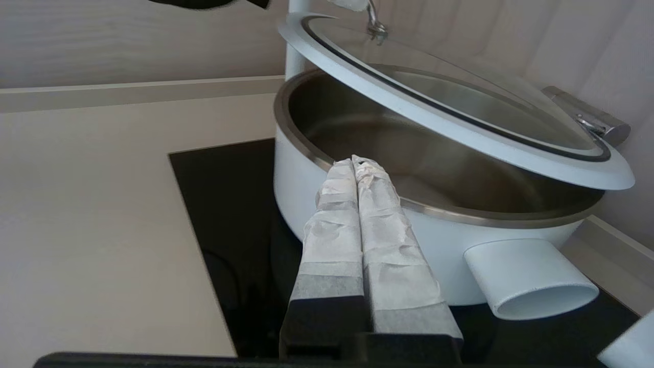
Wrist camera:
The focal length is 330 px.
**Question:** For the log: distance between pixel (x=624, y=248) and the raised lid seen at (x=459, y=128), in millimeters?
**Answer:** roughly 329 millimeters

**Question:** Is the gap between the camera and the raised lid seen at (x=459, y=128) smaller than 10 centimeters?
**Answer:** no

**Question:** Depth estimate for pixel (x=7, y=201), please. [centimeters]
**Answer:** roughly 31.2 centimeters

